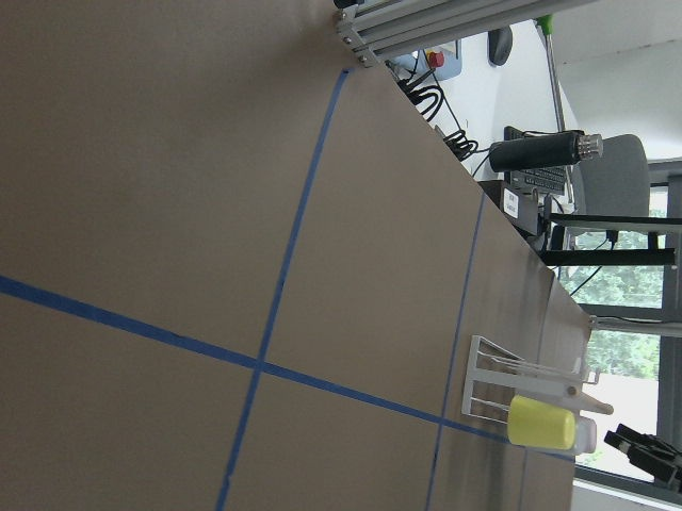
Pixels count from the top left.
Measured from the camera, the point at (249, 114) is 47 cm away.
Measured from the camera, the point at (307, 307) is 53 cm away.
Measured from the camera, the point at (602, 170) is 205 cm away.
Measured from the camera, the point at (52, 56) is 34 cm away.
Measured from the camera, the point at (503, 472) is 95 cm away.
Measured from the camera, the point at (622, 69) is 215 cm away.
